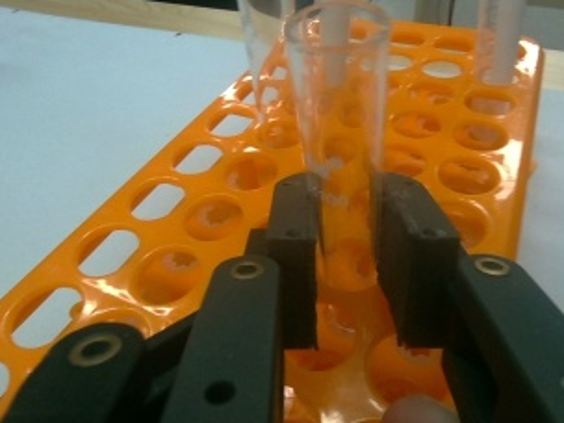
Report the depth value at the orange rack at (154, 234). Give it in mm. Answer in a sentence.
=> The estimated depth of the orange rack at (154, 234) from the camera is 126 mm.
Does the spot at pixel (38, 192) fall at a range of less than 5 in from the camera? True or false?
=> False
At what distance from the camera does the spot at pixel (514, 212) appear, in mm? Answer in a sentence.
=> Along the camera's viewing axis, the spot at pixel (514, 212) is 115 mm out.
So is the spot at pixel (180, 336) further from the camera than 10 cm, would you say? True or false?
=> False
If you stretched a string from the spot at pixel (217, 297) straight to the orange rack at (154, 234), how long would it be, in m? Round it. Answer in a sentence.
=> The straight-line distance between the spot at pixel (217, 297) and the orange rack at (154, 234) is 0.07 m.
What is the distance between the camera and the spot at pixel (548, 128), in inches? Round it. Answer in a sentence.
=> In this image, the depth of the spot at pixel (548, 128) is roughly 8 in.
